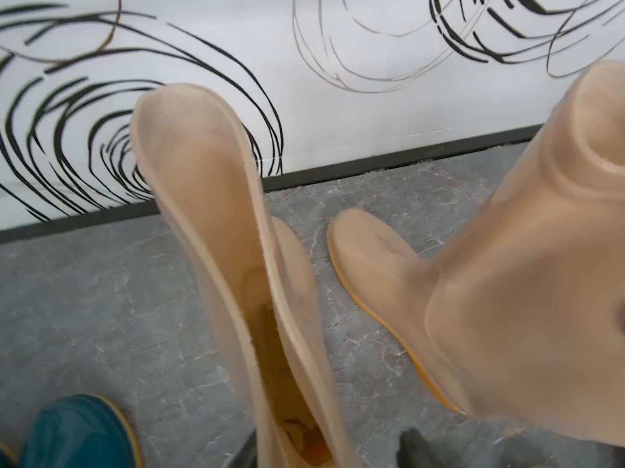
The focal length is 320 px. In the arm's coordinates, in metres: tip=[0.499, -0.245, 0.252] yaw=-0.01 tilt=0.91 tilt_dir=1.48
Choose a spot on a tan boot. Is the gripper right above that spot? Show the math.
Tan boot: pixel (595, 234)
Where the gripper would land: (312, 423)
Error right in the image ≈ 0.103 m
Error up in the image ≈ 0.067 m
Image right, in the arm's axes = (cos(yaw), sin(yaw)) = (cos(-0.01), sin(-0.01)) = (1.000, -0.010)
Image up, in the arm's axes = (-sin(yaw), cos(yaw)) = (0.010, 1.000)
Move = error right × image right + error up × image up = 0.103 × (1.000, -0.010) + 0.067 × (0.010, 1.000) = (0.104, 0.066) m
New position = tip + move = (0.499, -0.245) + (0.104, 0.066) = (0.603, -0.179) m
Length of the move = √(0.104² + 0.066²) = 0.123 m
Lined up (within 0.02 m)? 0.123 ≥ 0.02, so no
